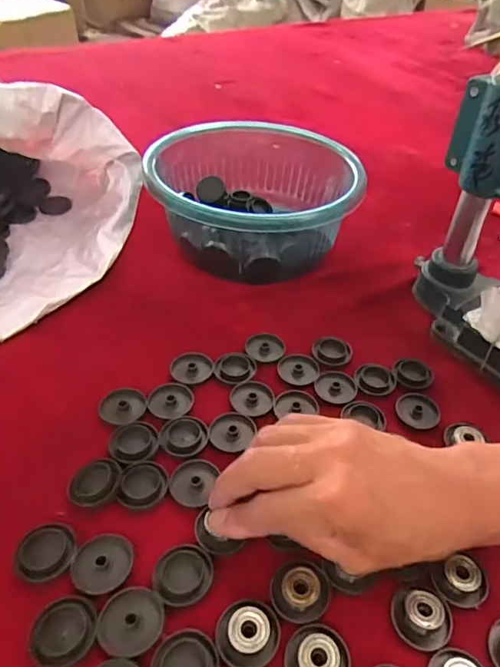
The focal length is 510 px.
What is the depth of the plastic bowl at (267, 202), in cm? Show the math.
Opposite edges: (144, 183), (367, 183)
Physical size ≈ 23.2 cm
Apparent size = 367 - 144 = 223 px
Distance = focal length * physical size / apparent size = 510 * 23.2 / 223 = 53.1 cm
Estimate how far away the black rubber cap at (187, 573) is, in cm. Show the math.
Opposite edges: (183, 545), (183, 608)
Physical size ≈ 3.5 cm
Apparent size = 608 - 545 = 63 px
Distance = focal length * physical size / apparent size = 510 * 3.5 / 63 = 28.3 cm
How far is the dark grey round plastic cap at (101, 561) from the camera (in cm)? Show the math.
Opposite edges: (71, 565), (133, 564)
Physical size ≈ 3.5 cm
Apparent size = sqrt((133 - 71)^2 + (565 - 564)^2) = 62 px
Distance = focal length * physical size / apparent size = 510 * 3.5 / 62 = 28.8 cm
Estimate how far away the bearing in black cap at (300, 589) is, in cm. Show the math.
Opposite edges: (300, 561), (300, 625)
Physical size ≈ 3.6 cm
Apparent size = 625 - 561 = 64 px
Distance = focal length * physical size / apparent size = 510 * 3.6 / 64 = 28.7 cm
